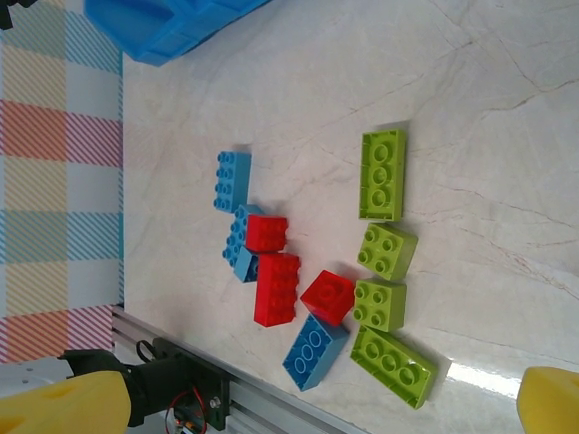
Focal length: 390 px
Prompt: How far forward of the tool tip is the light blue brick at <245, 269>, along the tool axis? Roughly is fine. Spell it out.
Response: Twenty-five centimetres.

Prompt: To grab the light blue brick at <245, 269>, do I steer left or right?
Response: Left.

